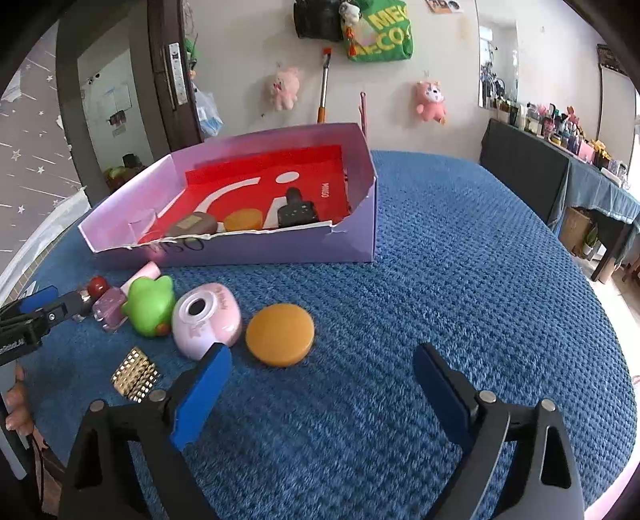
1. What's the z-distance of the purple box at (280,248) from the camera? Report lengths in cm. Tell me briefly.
The distance between the lens and the purple box at (280,248) is 17.3 centimetres.
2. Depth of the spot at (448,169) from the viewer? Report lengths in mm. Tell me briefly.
From where the picture was taken, the spot at (448,169) is about 330 millimetres away.
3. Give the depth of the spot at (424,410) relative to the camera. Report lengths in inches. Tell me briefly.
The depth of the spot at (424,410) is 4.0 inches.
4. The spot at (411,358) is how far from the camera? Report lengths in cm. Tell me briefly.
In camera coordinates, the spot at (411,358) has a depth of 12.5 centimetres.
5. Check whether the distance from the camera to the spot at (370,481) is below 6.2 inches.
yes
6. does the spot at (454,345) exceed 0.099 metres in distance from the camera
yes
